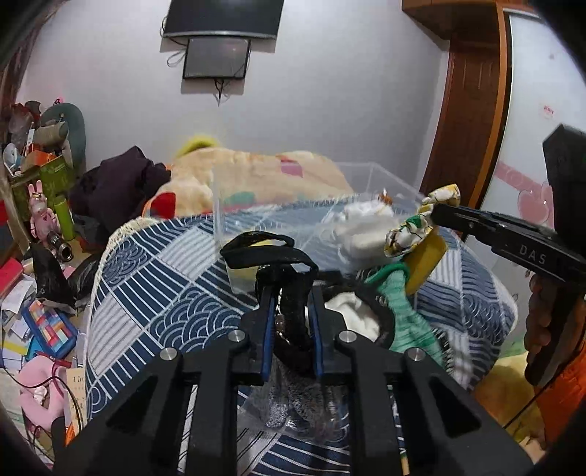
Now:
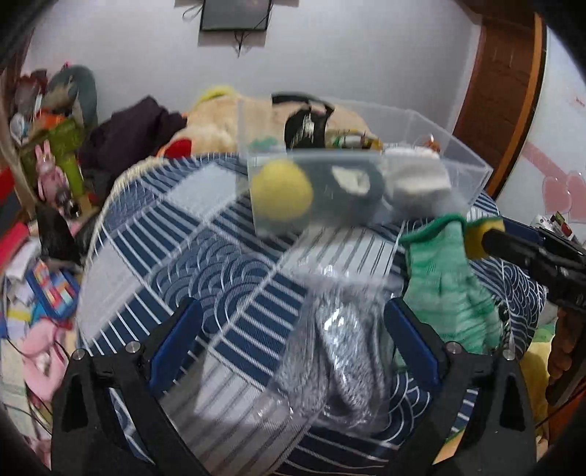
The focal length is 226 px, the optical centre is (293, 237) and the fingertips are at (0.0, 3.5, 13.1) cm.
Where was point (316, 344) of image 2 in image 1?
[278, 374]
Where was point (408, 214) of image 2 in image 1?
[363, 264]
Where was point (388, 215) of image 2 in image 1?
[344, 268]
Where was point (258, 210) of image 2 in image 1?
[233, 272]
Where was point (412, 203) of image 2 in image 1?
[367, 255]
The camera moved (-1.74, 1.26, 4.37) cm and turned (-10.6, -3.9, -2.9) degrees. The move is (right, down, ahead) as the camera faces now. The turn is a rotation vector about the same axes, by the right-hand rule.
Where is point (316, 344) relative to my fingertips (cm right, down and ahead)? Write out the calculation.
In image 1: (278, 374)
Lens distortion: too large to triangulate
Depth ≈ 11.1 cm
Right of the camera ≈ 1.3 cm
Down from the camera ≈ 5.8 cm
From the fingertips = (right, down, depth) - fingertips = (1.3, 5.8, 11.1) - (0.0, 3.5, 13.1) = (1.3, 2.3, -2.0) cm
If I closed now, would that point be between the fingertips? maybe
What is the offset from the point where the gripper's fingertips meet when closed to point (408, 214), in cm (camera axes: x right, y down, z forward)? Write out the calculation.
In image 1: (363, 264)
Lens distortion: too large to triangulate
Depth ≈ 20.0 cm
Right of the camera ≈ 11.3 cm
Down from the camera ≈ -2.2 cm
From the fingertips = (right, down, depth) - fingertips = (11.3, -2.2, 20.0) - (0.0, 3.5, 13.1) = (11.3, -5.7, 6.9) cm
If I closed now, would that point be between the fingertips? no
